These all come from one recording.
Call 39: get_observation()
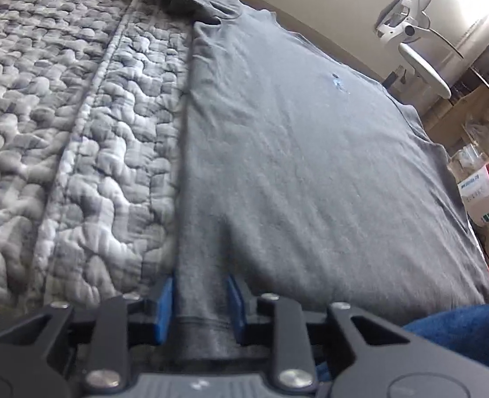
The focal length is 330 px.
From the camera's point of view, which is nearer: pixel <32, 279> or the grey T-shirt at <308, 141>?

Pixel <32, 279>.

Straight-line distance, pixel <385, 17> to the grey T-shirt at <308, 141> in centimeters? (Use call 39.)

Around 172.3 centimetres.

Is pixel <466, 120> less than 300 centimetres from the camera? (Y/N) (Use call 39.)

Y.

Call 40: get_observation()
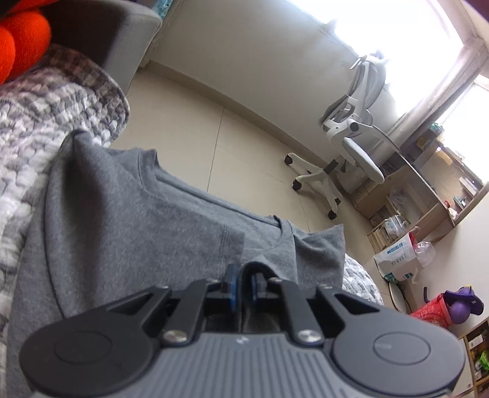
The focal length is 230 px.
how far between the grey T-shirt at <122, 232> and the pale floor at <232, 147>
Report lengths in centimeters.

Around 127.7 centimetres.

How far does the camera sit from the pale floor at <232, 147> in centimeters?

Around 134.1 centimetres.

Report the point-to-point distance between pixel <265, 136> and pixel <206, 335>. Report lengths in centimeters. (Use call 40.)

Around 189.4 centimetres.

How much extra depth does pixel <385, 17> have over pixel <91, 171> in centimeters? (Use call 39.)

Around 134.9 centimetres.

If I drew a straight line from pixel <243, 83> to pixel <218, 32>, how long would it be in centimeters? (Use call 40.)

Around 48.7 centimetres.

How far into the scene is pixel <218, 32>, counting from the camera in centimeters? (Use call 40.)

Around 131.8 centimetres.

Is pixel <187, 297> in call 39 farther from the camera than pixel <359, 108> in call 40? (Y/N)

N.

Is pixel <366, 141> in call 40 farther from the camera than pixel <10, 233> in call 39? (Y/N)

Y.

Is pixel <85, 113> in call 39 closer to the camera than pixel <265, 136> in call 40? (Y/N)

Y.

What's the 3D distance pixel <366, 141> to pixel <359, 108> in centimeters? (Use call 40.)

Around 90.5 centimetres.

